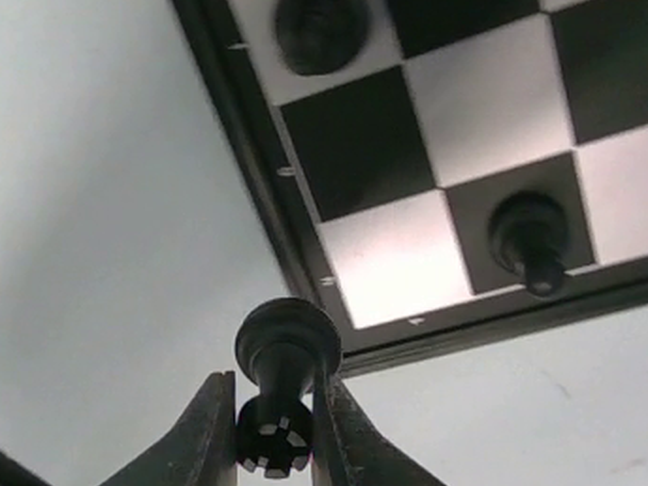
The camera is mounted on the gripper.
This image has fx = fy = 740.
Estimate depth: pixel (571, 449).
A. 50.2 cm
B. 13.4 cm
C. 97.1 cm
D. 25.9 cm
D.
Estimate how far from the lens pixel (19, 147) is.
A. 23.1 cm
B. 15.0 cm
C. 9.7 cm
A.
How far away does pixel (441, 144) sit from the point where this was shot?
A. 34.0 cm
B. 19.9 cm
B.
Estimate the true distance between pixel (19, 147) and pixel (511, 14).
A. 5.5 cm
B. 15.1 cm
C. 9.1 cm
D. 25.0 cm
B.
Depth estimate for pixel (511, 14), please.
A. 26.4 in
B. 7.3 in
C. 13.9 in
B.
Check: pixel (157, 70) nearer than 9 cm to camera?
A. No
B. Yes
A.
